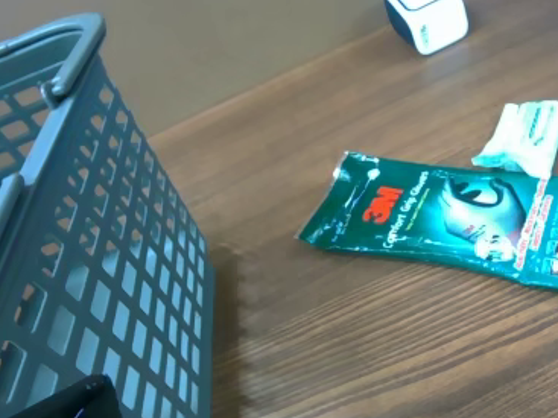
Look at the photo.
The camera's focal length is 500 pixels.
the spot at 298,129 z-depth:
723 mm.
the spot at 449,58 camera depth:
697 mm.
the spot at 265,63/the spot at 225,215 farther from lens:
The spot at 265,63.
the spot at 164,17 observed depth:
789 mm.
